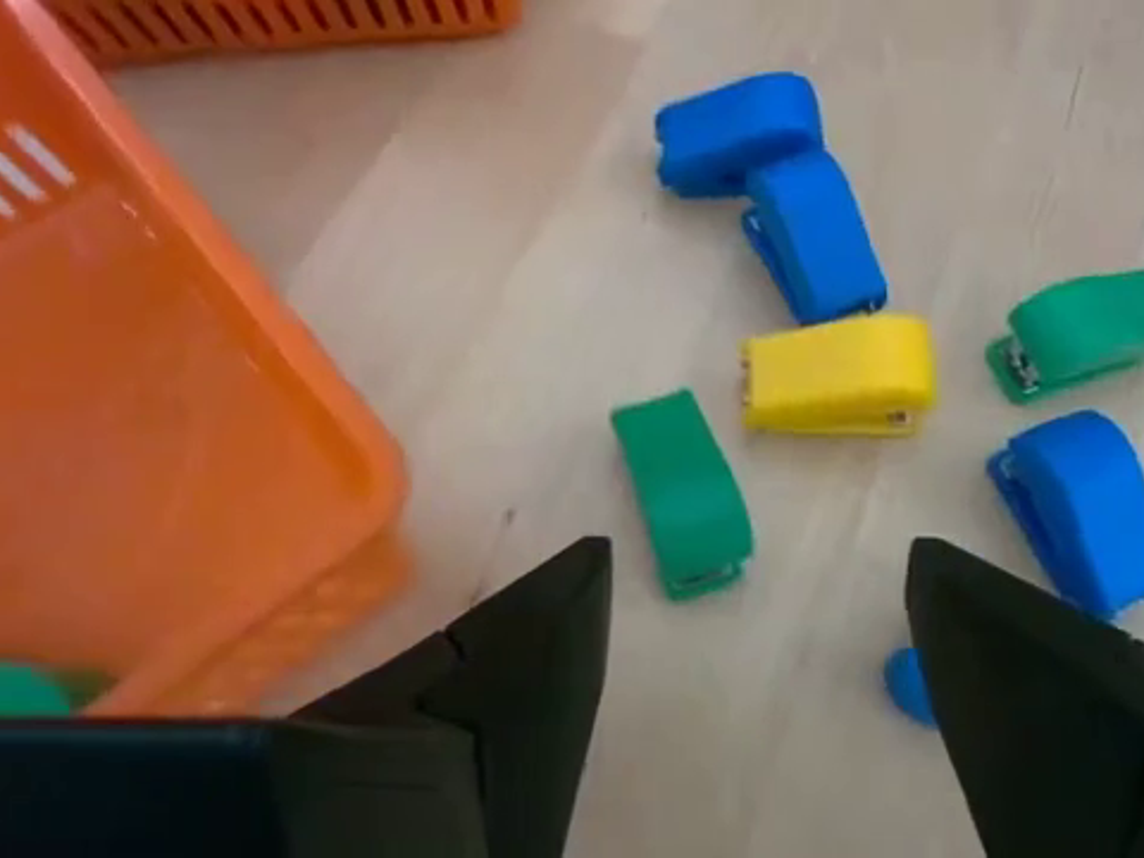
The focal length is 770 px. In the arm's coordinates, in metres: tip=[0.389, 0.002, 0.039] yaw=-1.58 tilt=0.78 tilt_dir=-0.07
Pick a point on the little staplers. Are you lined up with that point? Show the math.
Little staplers: pixel (837, 377)
Spot straight below the gripper: (723, 636)
Offset right in the picture ≈ 0.022 m
Offset up in the picture ≈ 0.047 m
Picture right, in the arm's axes = (cos(yaw), sin(yaw)) = (cos(-1.58), sin(-1.58)) = (-0.009, -1.000)
Picture up, in the arm's axes = (-sin(yaw), cos(yaw)) = (1.000, -0.009)
Move = offset right * picture right + offset up * picture up = 0.022 * (-0.009, -1.000) + 0.047 * (1.000, -0.009) = (0.047, -0.022) m
New position = tip + move = (0.389, 0.002) + (0.047, -0.022) = (0.436, -0.020) m
Distance to move = sqrt(0.047^2 + (-0.022)^2) = 0.052 m
Lined up (within 0.02 m)? 0.052 >= 0.02, so no
